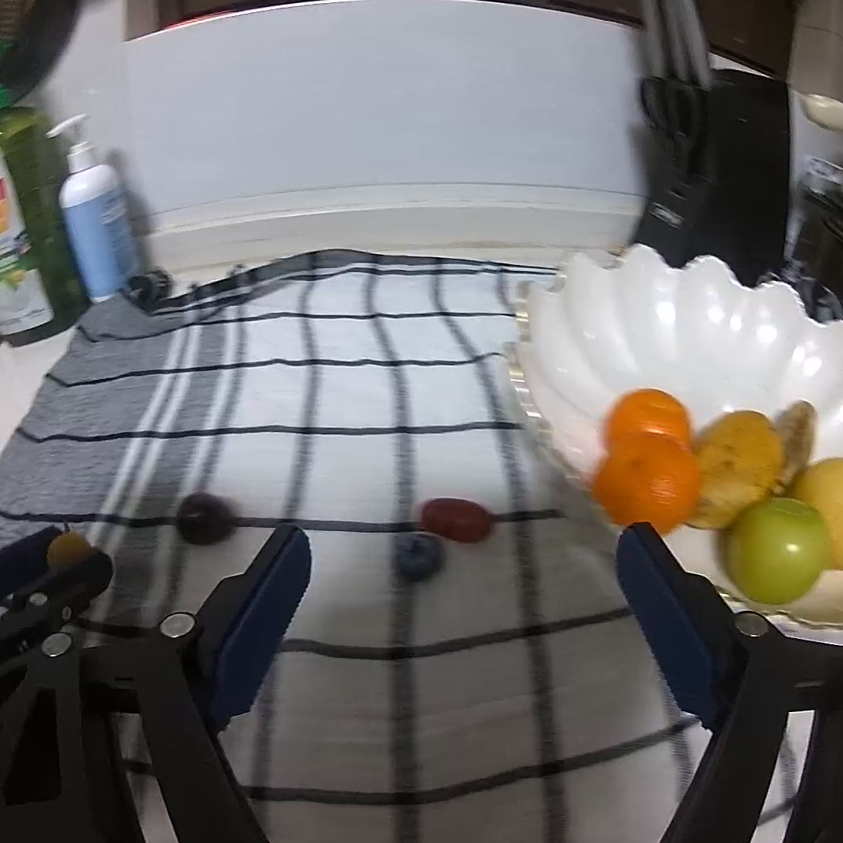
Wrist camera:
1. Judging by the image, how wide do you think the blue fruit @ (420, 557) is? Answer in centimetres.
Approx. 2.1 centimetres
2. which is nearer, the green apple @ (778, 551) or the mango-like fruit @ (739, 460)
The green apple
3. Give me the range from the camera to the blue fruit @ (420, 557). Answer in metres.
Approx. 0.186 metres
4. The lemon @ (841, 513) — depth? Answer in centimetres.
Approx. 16.0 centimetres
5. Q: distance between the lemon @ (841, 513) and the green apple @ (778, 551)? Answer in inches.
Approx. 1.9 inches
